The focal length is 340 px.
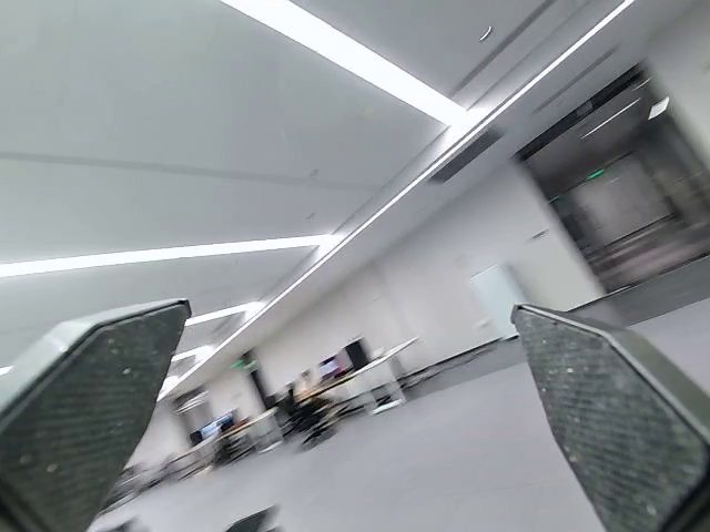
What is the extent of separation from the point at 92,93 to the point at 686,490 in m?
2.260

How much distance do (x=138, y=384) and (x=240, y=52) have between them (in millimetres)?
2202

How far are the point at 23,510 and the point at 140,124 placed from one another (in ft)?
7.707

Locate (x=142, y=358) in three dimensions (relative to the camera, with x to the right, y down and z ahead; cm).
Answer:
(-4.6, 1.6, 7.4)

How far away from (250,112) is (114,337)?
2458 mm

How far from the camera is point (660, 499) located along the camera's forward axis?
48 mm

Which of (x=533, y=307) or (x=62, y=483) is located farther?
(x=533, y=307)

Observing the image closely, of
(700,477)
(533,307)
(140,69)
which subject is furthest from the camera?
(140,69)

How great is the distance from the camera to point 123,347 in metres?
0.069

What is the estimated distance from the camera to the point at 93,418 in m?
0.061

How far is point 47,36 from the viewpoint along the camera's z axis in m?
1.323

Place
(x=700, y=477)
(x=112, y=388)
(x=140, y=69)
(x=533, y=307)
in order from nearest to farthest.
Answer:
1. (x=700, y=477)
2. (x=112, y=388)
3. (x=533, y=307)
4. (x=140, y=69)

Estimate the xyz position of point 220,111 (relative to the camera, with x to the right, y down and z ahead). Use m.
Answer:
(-0.807, -1.065, 2.053)

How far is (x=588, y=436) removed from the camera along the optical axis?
6.4 cm

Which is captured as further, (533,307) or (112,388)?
(533,307)

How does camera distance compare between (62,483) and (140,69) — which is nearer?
(62,483)

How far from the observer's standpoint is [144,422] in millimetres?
76

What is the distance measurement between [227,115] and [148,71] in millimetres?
503

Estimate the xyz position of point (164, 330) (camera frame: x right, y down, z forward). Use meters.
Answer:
(-0.047, 0.011, 0.084)

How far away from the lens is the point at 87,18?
1345 mm

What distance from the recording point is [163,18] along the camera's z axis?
148.6cm

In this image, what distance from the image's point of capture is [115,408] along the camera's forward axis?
0.066 meters

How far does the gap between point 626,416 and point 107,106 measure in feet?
7.553
